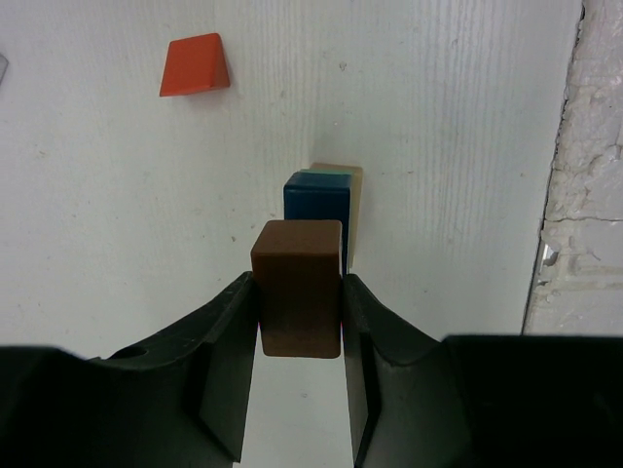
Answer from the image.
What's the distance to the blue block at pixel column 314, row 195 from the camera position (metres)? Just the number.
0.166

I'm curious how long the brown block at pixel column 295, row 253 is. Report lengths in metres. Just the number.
0.051

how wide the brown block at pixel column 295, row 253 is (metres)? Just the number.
0.028

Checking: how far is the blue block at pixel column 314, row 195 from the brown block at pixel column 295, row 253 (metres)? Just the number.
0.048

